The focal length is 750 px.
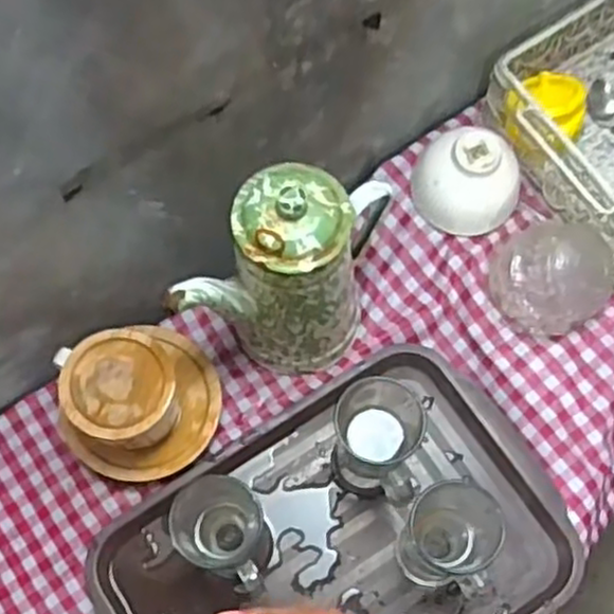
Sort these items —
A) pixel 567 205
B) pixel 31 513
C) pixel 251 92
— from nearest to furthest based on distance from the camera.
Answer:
pixel 251 92, pixel 31 513, pixel 567 205

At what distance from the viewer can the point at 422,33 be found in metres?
0.733

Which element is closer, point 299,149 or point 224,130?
point 224,130

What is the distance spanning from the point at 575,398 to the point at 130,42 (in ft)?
1.623

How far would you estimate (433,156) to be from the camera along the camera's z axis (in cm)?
81.0

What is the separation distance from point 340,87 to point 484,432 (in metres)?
0.350

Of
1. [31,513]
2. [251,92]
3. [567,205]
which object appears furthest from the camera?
[567,205]

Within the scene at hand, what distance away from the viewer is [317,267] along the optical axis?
0.625m

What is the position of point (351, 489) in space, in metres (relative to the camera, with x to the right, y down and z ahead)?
(0.045, 0.184, 0.733)

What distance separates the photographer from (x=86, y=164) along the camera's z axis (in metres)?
0.602

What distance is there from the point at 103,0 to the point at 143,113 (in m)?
0.101

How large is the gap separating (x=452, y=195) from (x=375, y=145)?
10.1cm

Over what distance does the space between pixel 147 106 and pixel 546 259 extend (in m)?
0.378

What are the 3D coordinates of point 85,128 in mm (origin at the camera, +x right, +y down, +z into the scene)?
(-157, -120, 576)

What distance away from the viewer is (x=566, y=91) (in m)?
0.827

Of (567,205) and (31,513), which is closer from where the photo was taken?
(31,513)

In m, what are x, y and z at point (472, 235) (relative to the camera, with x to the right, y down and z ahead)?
(0.171, -0.067, 0.808)

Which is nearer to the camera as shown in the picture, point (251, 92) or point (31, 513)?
point (251, 92)

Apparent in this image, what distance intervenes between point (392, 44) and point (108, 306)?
352mm

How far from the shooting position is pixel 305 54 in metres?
0.659

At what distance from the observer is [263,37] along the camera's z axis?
0.616 m

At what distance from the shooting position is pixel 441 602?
68.0 cm

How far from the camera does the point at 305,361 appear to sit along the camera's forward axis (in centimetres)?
76.9
